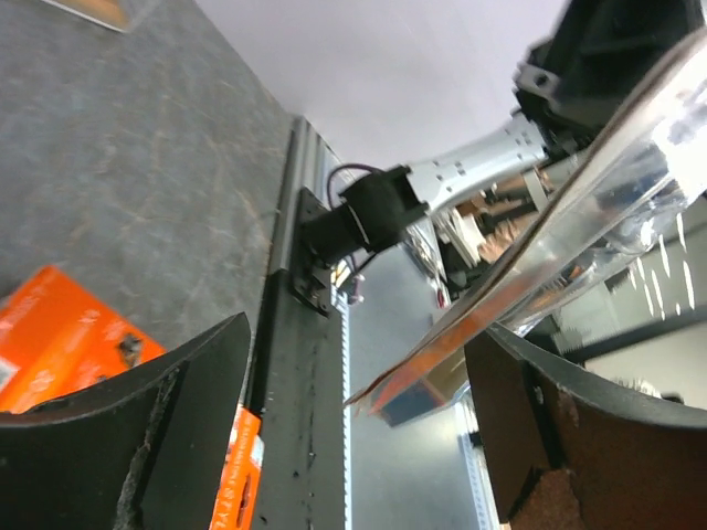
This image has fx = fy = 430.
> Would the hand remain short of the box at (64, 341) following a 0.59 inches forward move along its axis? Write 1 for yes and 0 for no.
1
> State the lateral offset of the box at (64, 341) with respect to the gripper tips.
6.0 inches to the left
